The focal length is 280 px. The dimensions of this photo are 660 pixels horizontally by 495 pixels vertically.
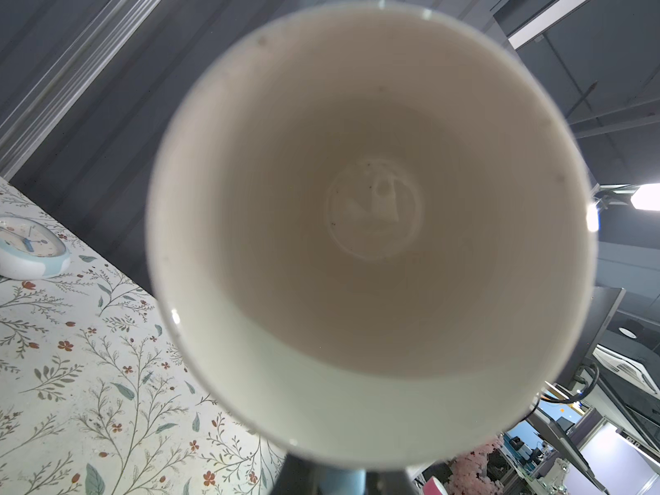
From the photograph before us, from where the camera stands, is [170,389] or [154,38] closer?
[170,389]

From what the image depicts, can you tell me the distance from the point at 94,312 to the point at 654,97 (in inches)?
132.09

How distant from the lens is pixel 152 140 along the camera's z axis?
22.80 inches

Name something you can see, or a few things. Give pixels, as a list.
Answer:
- mug (372,215)

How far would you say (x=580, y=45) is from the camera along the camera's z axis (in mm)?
2145

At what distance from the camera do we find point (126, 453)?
331 millimetres

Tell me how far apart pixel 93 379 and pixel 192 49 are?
56.0cm

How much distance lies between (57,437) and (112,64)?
0.590 meters

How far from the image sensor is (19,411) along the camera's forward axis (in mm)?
292

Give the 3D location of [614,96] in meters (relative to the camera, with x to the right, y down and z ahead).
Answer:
(2.338, -1.159, 2.190)

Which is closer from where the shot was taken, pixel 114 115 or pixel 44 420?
pixel 44 420

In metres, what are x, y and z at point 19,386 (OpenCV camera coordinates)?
(-0.330, 0.138, 0.308)

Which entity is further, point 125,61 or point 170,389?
point 125,61

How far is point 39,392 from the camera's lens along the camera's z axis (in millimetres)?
316

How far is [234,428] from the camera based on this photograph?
0.476 metres

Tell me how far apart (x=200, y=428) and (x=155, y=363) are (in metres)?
0.122

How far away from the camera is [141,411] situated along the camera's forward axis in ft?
1.257

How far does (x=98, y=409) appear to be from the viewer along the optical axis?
34.7 cm
